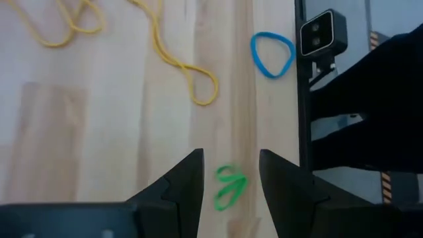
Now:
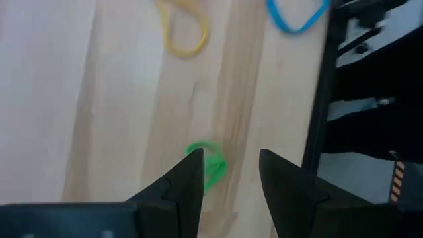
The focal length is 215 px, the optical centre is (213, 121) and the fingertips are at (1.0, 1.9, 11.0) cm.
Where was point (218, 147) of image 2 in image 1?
[236, 167]
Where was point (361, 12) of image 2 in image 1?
[318, 59]
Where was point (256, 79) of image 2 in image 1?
[255, 114]
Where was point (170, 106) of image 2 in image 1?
[200, 142]
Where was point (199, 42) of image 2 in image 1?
[214, 94]
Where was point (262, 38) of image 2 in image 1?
[254, 84]
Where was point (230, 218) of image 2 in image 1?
[255, 223]
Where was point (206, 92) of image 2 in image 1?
[223, 128]
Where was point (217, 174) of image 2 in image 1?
[240, 188]
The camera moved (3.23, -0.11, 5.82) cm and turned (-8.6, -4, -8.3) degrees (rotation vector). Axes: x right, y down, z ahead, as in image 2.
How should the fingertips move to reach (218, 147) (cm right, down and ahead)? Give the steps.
Same point in image 1: (236, 167)
Lens distortion: small
Corrected for the turn = (236, 167) rotated by (8.6, 4, 8.3) degrees = (246, 138)
Shift in x = 246 - 218 = 28 px
Pixels from centre = 246 - 213 = 33 px
Depth = (focal length * move right - pixels from centre * move ahead) / shift = (215 * 3.23 - 33 * 5.82) / 28 = (694.45 - 192.06) / 28 = 502.39 / 28 = 17.9 cm
Right of the camera = (x - centre x) * depth / focal length = (218 - 213) * 17.9 / 215 = 0.4 cm
Down from the camera = (y - centre y) * depth / focal length = (147 - 121) * 17.9 / 215 = 2.2 cm
From the fingertips = (right, down, depth) - fingertips = (0.4, 2.2, 17.9) - (1.0, 1.9, 11.0) = (-0.6, 0.3, 6.9) cm
Would the fingertips close on that exact spot? no
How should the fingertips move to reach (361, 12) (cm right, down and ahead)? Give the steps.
Same point in image 1: (318, 59)
Lens distortion: small
Corrected for the turn = (318, 59) rotated by (8.6, 4, 8.3) degrees = (355, 38)
Shift in y = 38 - 12 = 26 px
Pixels from centre = 38 - 121 = -83 px
Depth = (focal length * move down - pixels from centre * move ahead) / shift = (215 * (-0.11) - (-83) * 5.82) / 26 = (-23.65 - (-483.06)) / 26 = 459.41 / 26 = 17.7 cm
Right of the camera ≈ 12.4 cm
Down from the camera ≈ -9.0 cm
From the fingertips = (right, down, depth) - fingertips = (12.4, -9.0, 17.7) - (1.0, 1.9, 11.0) = (11.4, -10.9, 6.7) cm
Would the fingertips close on that exact spot? no
